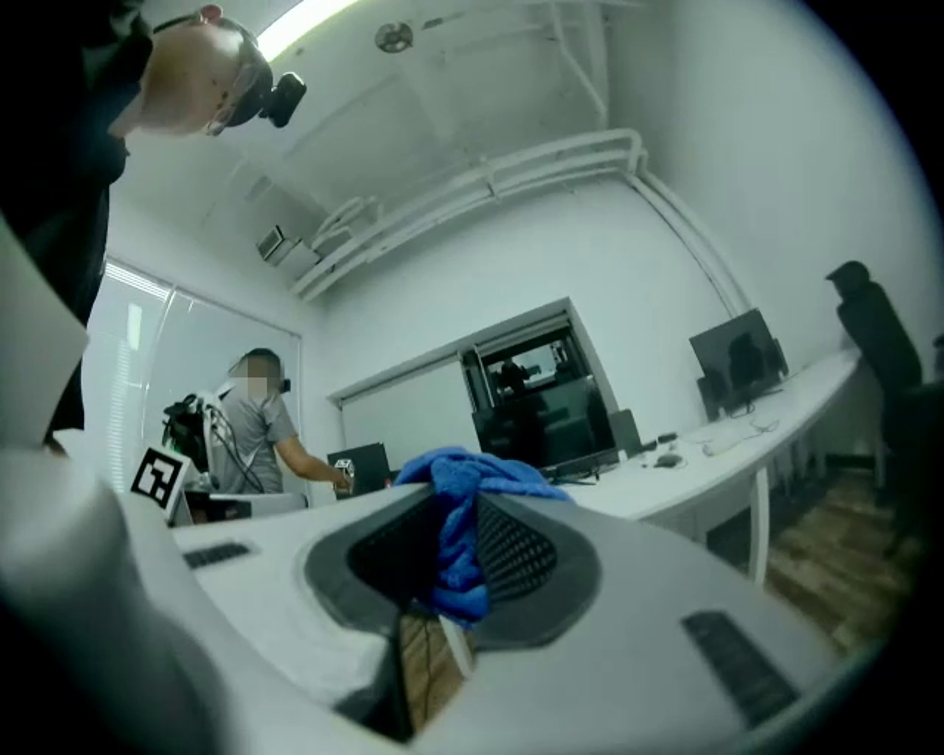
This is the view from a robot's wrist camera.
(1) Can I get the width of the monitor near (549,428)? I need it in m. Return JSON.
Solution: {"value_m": 0.35}
